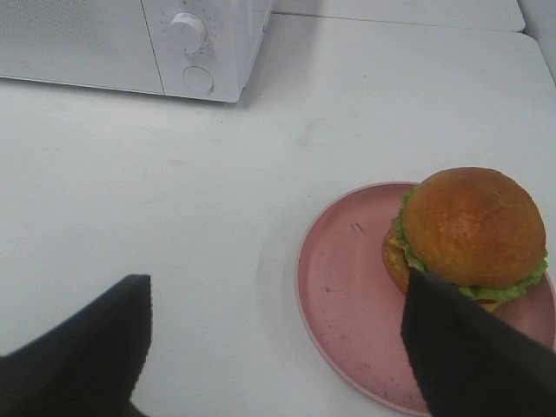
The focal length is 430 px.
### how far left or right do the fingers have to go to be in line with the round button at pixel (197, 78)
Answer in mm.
83 mm to the left, roughly.

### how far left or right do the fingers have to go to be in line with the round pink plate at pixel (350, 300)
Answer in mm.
66 mm to the right, roughly.

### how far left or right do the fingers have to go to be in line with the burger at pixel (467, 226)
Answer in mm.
130 mm to the right, roughly.

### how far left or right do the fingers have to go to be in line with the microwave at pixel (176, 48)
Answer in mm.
97 mm to the left, roughly.

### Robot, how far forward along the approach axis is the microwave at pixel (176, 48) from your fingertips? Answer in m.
0.375 m or so.

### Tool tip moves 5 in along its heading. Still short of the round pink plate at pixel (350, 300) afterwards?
yep

